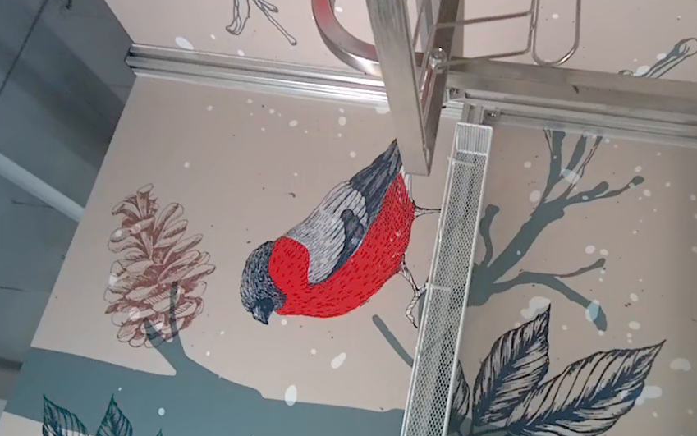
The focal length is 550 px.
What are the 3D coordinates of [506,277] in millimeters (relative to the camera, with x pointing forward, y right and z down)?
(783, 236, 83)

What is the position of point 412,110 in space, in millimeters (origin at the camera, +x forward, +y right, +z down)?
(224, 28, -41)

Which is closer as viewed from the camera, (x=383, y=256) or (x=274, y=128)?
(x=383, y=256)

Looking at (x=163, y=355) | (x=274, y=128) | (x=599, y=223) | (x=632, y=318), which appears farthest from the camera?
(x=274, y=128)

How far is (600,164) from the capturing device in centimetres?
81.1

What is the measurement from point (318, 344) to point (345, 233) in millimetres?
160

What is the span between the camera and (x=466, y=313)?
0.778 meters

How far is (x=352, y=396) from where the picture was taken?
77.5 cm

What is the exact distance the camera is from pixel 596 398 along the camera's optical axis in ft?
2.274

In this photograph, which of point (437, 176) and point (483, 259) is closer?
point (483, 259)

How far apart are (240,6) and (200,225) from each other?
0.316 m

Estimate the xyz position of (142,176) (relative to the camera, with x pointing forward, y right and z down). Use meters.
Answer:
(0.980, -0.316, -0.061)

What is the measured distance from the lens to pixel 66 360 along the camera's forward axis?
891 millimetres

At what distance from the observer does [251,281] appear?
871 mm

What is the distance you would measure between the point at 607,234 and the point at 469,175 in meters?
0.228

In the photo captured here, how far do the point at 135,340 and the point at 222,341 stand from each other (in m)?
0.129

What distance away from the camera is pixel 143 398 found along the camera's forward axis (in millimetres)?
844

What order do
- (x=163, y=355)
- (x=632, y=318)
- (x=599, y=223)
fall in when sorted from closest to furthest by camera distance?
(x=632, y=318) → (x=599, y=223) → (x=163, y=355)

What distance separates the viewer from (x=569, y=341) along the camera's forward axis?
0.729 metres

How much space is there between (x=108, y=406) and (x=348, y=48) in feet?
2.309

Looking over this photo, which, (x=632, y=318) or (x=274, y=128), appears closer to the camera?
(x=632, y=318)

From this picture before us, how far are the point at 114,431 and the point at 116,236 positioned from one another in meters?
0.273

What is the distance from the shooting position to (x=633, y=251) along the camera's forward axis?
0.750 m
